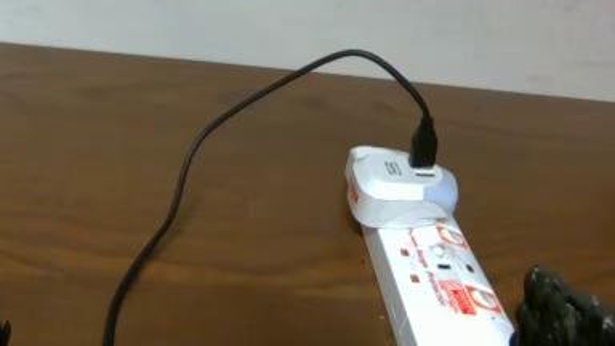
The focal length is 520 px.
1. Depth of pixel (x=225, y=313) from the viewer?
12.3 in
2. how far pixel (x=111, y=68) from pixel (x=0, y=71)
4.6 in
3. Verify: pixel (x=503, y=64) has smaller depth from the camera than pixel (x=0, y=71). True or false?
False
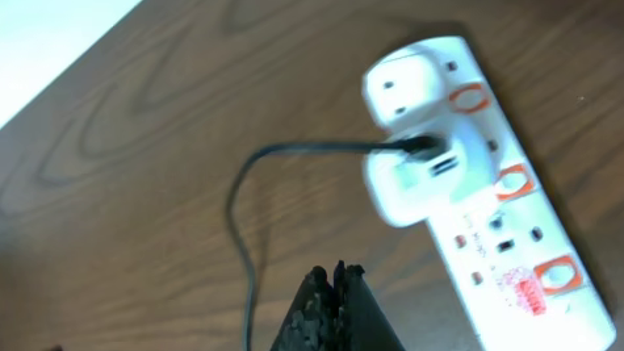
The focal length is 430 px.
4. Depth of pixel (x=189, y=326) from the viewer?
15.6 in
5. how far pixel (x=189, y=326) from pixel (x=463, y=82)
12.3 in
6. Verify: pixel (x=220, y=134) has smaller depth from the camera than pixel (x=79, y=116). True or false?
True
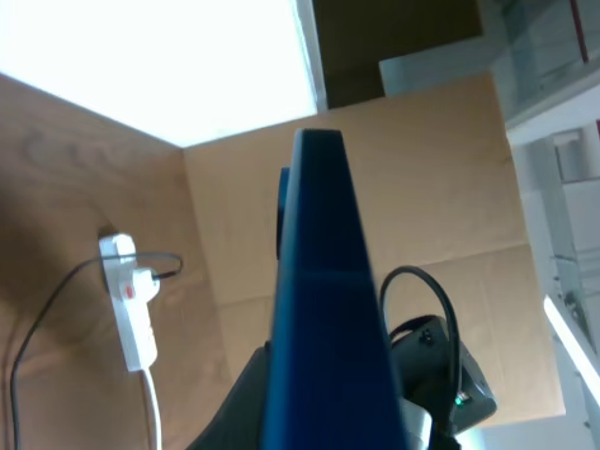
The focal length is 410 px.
7. Depth of pixel (x=93, y=217) from the viewer?
24.4 in
8. how far pixel (x=143, y=74) from pixel (x=544, y=14)
131.4 in
9. Verify: pixel (x=560, y=183) has smaller depth from the camera than pixel (x=230, y=406). True or false?
False
